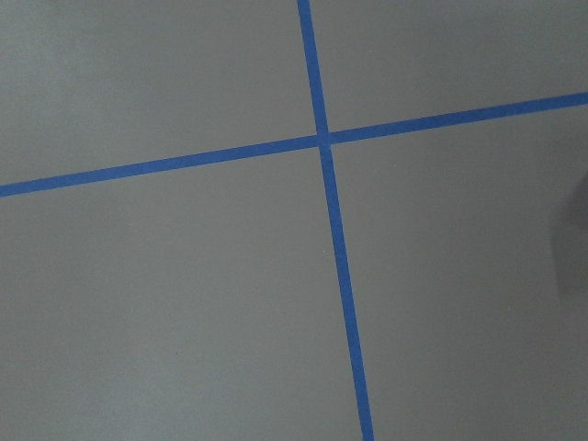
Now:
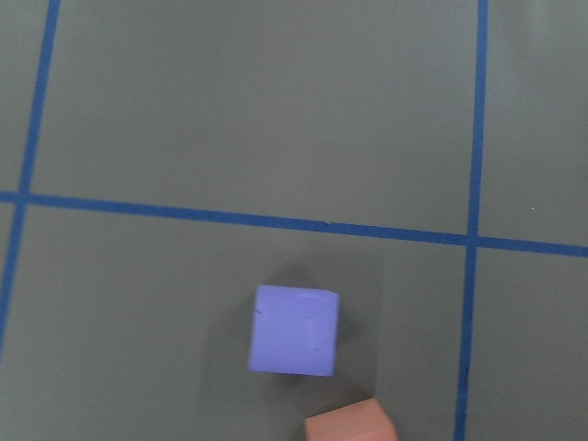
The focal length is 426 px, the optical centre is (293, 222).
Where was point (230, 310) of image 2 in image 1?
[565, 200]
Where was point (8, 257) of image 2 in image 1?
[328, 201]
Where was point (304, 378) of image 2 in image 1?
out of view
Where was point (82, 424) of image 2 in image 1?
[445, 342]
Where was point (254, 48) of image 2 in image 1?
out of view
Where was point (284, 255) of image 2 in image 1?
out of view
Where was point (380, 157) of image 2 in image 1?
out of view
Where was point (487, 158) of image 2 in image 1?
out of view
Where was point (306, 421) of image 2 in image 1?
out of view
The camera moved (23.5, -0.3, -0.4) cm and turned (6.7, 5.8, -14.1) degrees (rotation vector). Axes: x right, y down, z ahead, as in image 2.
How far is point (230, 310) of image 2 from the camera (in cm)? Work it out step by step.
In image 1: (565, 200)
Lens distortion: small
Without the rotation = (565, 200) rotated by (-6.7, -5.8, 14.1) degrees = (502, 308)
Disparity in x = 502 − 230 = 272 px
Pixels from centre = 502 − 293 = 209 px
Depth = (focal length × move right − pixels from centre × move ahead) / disparity = (426 × 23.5 − 209 × (-0.4)) / 272 = (10011 − (-83.6)) / 272 = 10094.6 / 272 = 37.1 cm
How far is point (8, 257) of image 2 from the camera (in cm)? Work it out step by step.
In image 1: (328, 201)
Lens distortion: small
Without the rotation = (328, 201) rotated by (-6.7, -5.8, 14.1) degrees = (283, 254)
Disparity in x = 283 − 8 = 275 px
Pixels from centre = 283 − 293 = -10 px
Depth = (focal length × move right − pixels from centre × move ahead) / disparity = (426 × 23.5 − (-10) × (-0.4)) / 275 = (10011 − 4) / 275 = 10007 / 275 = 36.4 cm
